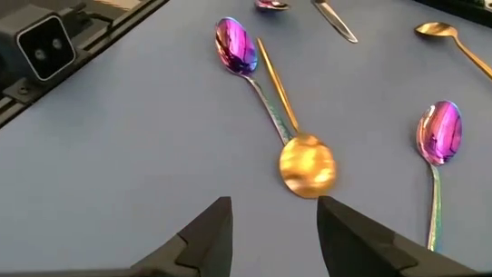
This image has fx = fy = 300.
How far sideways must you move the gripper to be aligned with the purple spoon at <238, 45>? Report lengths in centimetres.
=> Should be 1.9 cm to the left.
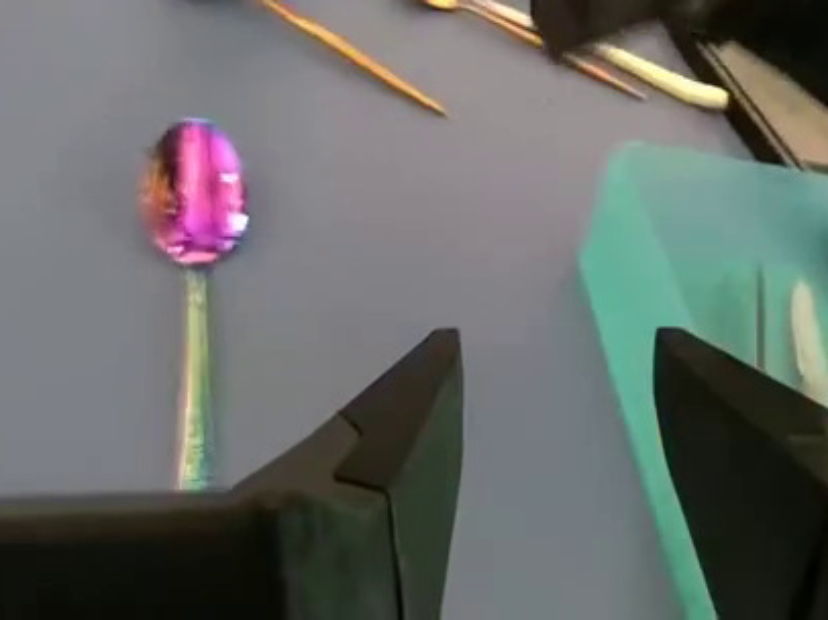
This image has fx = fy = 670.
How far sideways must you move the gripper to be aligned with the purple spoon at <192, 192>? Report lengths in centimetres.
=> Should be 13.4 cm to the left.
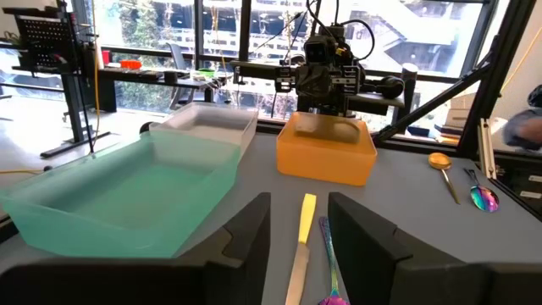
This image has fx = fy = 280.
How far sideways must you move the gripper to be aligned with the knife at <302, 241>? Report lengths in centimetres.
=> Should be 2.7 cm to the right.
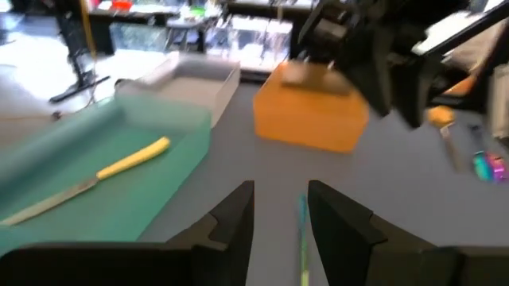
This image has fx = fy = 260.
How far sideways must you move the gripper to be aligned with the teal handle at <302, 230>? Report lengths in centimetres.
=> Should be 4.2 cm to the right.
